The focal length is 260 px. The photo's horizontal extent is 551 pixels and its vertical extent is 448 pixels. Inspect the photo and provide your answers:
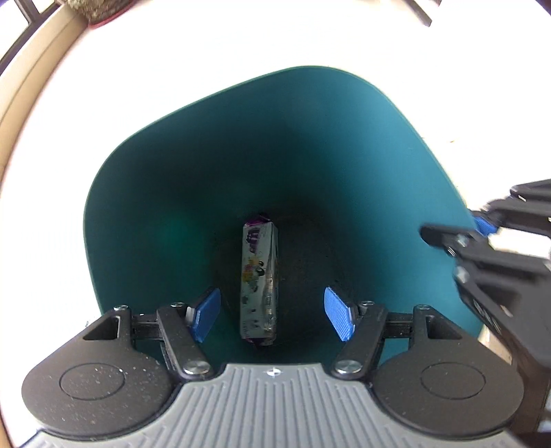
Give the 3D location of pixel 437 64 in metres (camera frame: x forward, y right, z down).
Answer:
(0.428, 0.393, -0.385)

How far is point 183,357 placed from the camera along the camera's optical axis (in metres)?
0.062

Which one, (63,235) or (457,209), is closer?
(457,209)

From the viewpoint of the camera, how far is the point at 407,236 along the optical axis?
183 millimetres

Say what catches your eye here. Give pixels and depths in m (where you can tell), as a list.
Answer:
- silvery printed snack wrapper (258, 282): 0.318 m
- teal trash bin (344, 145)

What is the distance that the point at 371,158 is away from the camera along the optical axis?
18.7cm

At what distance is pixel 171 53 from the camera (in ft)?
1.698

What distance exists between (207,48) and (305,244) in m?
0.533

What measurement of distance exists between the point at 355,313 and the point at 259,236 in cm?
24.2

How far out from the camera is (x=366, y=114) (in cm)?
16.1

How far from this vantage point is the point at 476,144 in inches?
13.91

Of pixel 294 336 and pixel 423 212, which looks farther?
pixel 294 336

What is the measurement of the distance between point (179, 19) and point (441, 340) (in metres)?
0.911

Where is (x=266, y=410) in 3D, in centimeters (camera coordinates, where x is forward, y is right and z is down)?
(4.5, -0.1, 4.0)

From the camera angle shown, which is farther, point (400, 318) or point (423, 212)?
point (423, 212)

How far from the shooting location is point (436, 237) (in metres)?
0.141

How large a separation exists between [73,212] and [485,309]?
602 millimetres

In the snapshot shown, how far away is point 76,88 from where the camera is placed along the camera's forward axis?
51.1 cm
